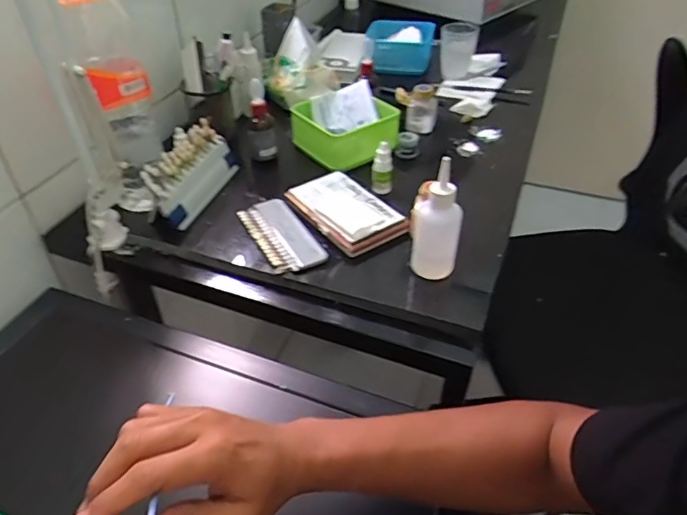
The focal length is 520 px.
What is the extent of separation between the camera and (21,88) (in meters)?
0.640

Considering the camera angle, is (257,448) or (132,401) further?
(132,401)

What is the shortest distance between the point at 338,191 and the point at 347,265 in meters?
0.129

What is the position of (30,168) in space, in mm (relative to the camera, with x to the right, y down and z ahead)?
(-424, -120, 684)

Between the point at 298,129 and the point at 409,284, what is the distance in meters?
0.356

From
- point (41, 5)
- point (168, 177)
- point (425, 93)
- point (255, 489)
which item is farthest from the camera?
point (425, 93)

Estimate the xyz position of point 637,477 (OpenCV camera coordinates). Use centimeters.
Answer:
(19.6, 14.7, 36.3)

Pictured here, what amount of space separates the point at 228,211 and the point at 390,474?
0.436m

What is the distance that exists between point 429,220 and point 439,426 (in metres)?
0.222

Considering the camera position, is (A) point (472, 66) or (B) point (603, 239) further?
(B) point (603, 239)

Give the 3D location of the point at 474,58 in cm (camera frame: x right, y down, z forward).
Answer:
(26.7, -40.9, 109.9)

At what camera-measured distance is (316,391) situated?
58.3cm

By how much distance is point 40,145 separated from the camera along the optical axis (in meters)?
0.679

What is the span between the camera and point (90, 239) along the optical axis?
0.686 m

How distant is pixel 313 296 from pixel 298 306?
0.028 meters

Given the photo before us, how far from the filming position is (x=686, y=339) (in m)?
1.014

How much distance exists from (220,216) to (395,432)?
41.0 cm

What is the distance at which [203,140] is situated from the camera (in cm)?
75.4

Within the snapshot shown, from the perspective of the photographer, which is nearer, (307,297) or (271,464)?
(271,464)

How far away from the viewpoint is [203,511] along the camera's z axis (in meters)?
0.339

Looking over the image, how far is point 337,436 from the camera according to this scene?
430 mm

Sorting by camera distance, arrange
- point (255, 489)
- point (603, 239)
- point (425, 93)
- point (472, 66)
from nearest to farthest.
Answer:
point (255, 489) → point (425, 93) → point (472, 66) → point (603, 239)

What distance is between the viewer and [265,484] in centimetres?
35.9
